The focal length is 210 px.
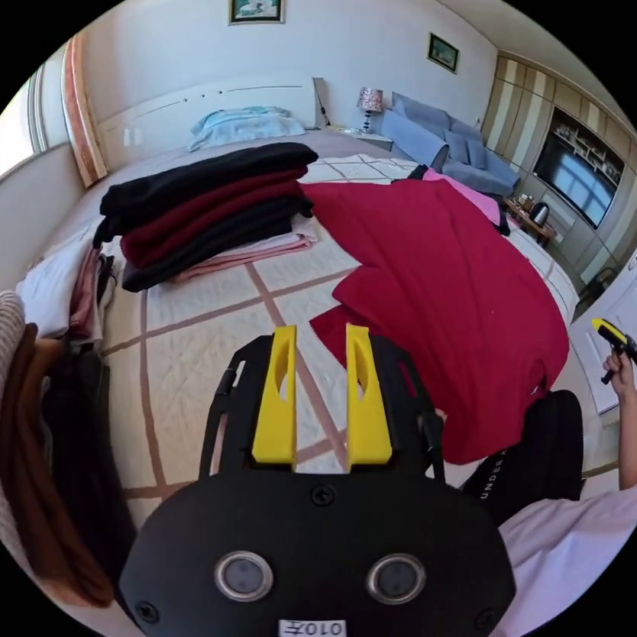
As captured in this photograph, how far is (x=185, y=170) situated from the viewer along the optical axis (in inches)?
8.15

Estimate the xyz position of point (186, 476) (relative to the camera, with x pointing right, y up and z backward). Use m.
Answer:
(-0.130, -0.154, -0.150)

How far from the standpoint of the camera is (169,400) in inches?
7.61

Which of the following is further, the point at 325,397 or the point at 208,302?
the point at 208,302

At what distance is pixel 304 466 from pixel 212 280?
0.933 ft

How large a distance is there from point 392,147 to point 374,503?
2.537 m

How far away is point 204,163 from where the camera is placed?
21.6 centimetres

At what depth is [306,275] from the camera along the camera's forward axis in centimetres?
32.1

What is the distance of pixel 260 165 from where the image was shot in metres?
0.232

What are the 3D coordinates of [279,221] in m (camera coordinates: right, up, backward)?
(-0.059, 0.150, -0.312)

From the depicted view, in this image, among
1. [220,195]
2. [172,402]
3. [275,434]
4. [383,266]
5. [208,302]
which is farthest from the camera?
[383,266]

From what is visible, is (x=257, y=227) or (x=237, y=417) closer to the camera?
(x=237, y=417)

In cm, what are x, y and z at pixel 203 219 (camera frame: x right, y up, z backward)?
(-15.1, 13.4, -24.5)

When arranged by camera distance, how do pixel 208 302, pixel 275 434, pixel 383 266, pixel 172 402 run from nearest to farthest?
1. pixel 275 434
2. pixel 172 402
3. pixel 208 302
4. pixel 383 266

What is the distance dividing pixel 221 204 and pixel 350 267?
0.213 m

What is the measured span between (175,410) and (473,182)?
111.48 inches

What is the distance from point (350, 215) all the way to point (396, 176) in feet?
1.622

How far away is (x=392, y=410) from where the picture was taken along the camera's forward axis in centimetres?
7.3

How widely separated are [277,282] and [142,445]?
0.277m

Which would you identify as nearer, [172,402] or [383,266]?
[172,402]

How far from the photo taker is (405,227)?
1.404 feet

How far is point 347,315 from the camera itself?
10.90 inches

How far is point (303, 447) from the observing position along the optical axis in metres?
0.183
